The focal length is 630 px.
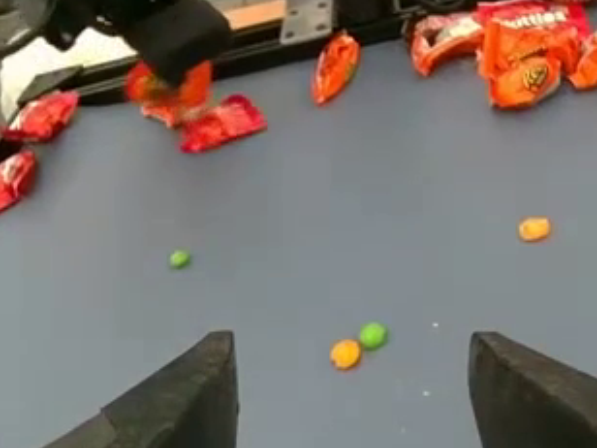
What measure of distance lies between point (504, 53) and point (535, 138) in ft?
0.30

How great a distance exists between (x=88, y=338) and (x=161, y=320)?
0.05 m

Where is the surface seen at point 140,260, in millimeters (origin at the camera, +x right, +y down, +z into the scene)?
(-113, 27, 448)

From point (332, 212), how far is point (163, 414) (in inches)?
14.26

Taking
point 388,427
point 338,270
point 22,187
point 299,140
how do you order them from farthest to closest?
point 22,187 → point 299,140 → point 338,270 → point 388,427

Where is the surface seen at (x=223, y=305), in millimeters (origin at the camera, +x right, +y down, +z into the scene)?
(-46, 51, 390)

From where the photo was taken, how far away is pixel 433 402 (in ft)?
0.98

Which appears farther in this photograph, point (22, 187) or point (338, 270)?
point (22, 187)

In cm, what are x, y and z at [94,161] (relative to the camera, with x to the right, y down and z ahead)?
(-18.7, -5.6, 57.8)

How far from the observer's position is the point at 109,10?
0.43 metres

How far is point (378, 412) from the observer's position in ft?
1.00

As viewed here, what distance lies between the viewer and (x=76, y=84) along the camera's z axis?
0.70 meters

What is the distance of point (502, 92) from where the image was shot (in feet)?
1.49

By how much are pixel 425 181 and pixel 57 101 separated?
0.41 metres

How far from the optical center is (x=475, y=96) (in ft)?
1.60

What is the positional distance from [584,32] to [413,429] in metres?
0.37

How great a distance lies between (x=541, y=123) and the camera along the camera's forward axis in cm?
44.1

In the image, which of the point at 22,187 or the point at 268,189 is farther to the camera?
the point at 22,187

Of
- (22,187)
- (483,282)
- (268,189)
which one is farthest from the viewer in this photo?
(22,187)

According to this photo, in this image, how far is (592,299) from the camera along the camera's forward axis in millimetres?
319

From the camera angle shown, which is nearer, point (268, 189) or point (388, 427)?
point (388, 427)

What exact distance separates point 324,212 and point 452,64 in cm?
19.4

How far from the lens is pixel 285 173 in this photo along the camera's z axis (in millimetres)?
481
